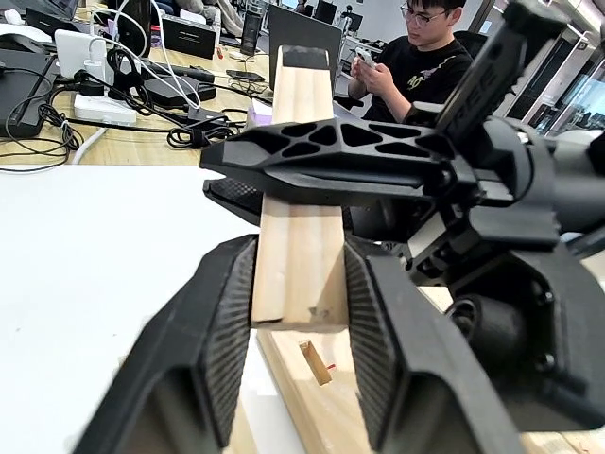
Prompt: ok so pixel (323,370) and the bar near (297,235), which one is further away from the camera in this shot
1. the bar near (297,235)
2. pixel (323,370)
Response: 2

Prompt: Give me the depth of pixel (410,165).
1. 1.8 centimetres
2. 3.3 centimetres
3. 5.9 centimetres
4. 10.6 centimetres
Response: 4

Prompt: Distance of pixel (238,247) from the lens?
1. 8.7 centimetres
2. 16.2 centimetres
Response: 1

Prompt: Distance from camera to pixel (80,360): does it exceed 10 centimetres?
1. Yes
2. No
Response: 1

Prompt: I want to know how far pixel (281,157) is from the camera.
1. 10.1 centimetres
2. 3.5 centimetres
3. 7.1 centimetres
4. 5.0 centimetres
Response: 1

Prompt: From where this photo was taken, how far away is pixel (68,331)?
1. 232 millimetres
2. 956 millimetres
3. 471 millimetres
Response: 1

